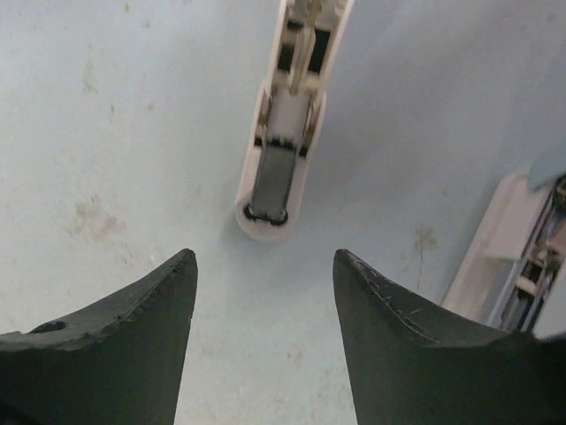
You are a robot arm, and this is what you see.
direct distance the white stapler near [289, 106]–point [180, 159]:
5.5 cm
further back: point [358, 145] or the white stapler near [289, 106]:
Point [358, 145]
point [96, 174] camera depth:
16.5 cm
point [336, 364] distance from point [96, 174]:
13.5 cm
